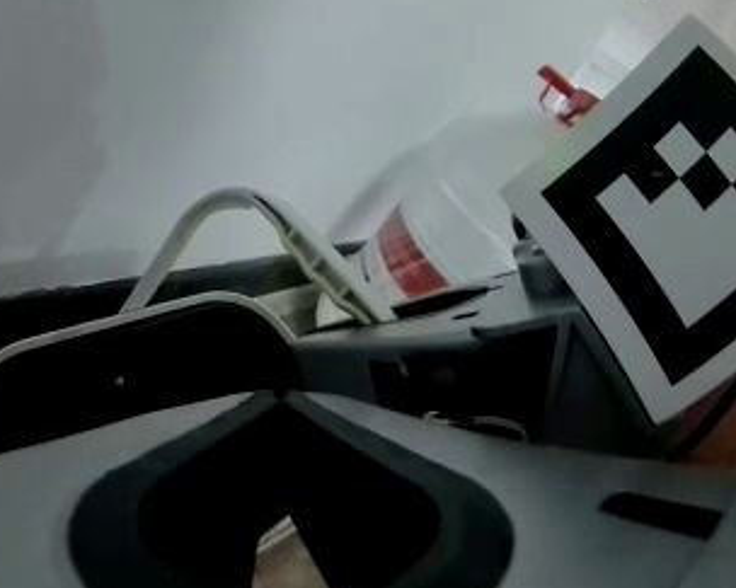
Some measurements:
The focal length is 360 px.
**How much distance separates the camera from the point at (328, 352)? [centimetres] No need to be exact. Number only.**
15

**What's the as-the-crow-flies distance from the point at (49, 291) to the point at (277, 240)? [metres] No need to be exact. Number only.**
0.30

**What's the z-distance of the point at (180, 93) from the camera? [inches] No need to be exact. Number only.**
9

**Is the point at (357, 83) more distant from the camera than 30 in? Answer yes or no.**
no

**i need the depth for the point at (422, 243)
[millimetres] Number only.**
462

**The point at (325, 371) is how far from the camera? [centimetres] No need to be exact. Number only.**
15

